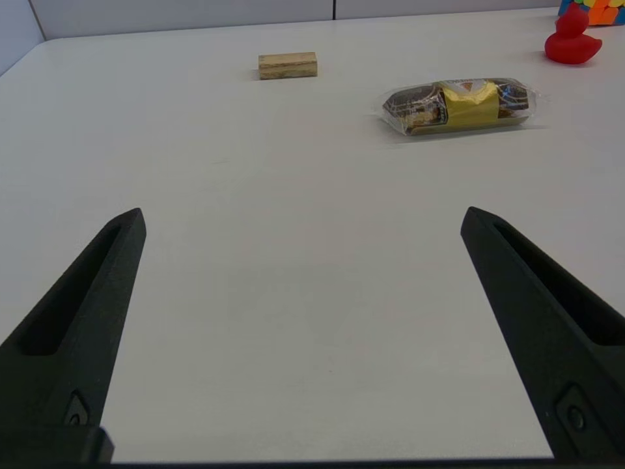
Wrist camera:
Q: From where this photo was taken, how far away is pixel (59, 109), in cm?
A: From the lens, pixel (59, 109) is about 39.4 cm away.
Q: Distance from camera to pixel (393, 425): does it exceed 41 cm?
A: No
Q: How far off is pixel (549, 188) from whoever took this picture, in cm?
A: The estimated depth of pixel (549, 188) from the camera is 29.4 cm.
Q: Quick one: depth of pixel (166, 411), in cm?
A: The estimated depth of pixel (166, 411) from the camera is 17.7 cm.
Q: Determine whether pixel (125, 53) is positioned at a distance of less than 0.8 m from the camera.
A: Yes
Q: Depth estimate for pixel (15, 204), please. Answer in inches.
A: Pixel (15, 204) appears at a camera distance of 11.1 in.
